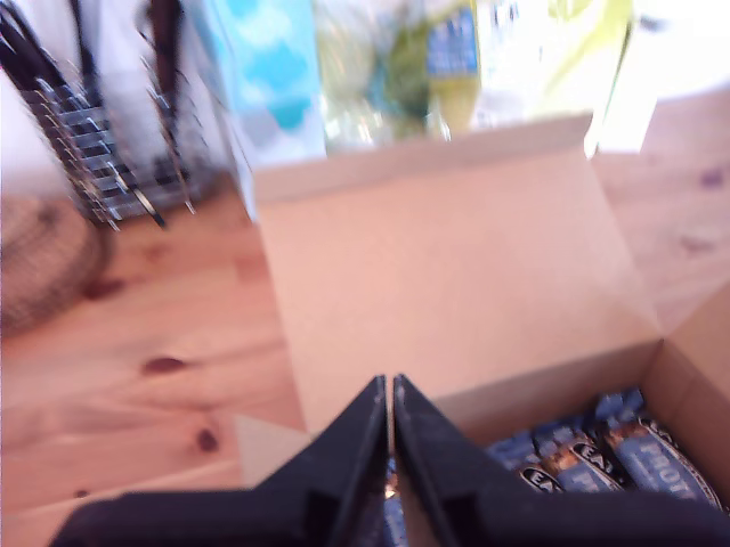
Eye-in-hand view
what is distance of the surface at (625,43) to the camera
Round it. 62 centimetres
camera to the surface at (504,389) distance pls
Round it. 33 centimetres
Quick one: depth of the surface at (33,129)? Round it. 59 centimetres
What is the distance between the camera and the surface at (118,390)? Round it. 45 centimetres
Pick the nearer of the surface at (540,215) and the surface at (400,473). The surface at (400,473)
How far into the scene is the surface at (345,474), counting from the camera? Round it. 8 centimetres
